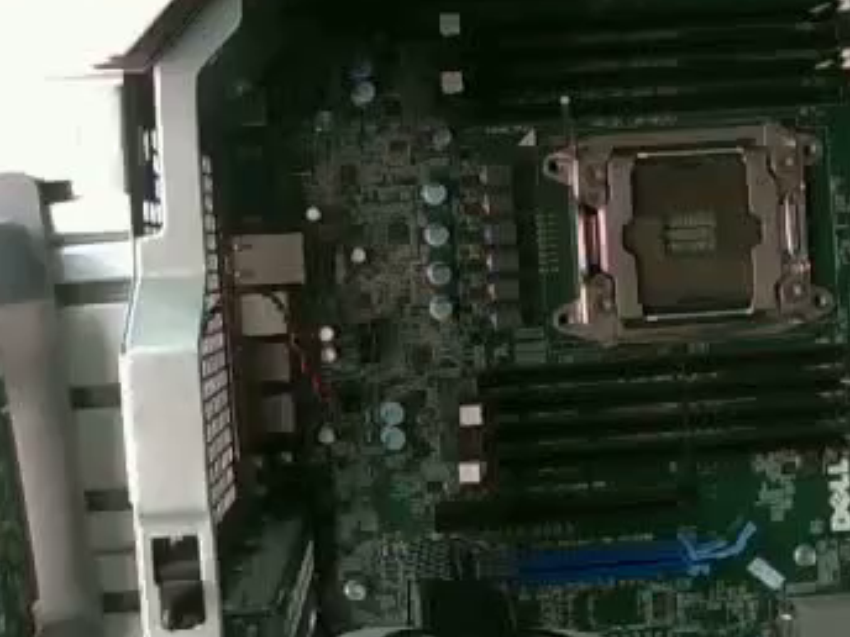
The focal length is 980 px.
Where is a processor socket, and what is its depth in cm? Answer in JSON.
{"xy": [693, 238], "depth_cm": 35.5}
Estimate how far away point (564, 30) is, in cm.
35.6
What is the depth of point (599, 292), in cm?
35.4
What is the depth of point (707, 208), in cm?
35.5
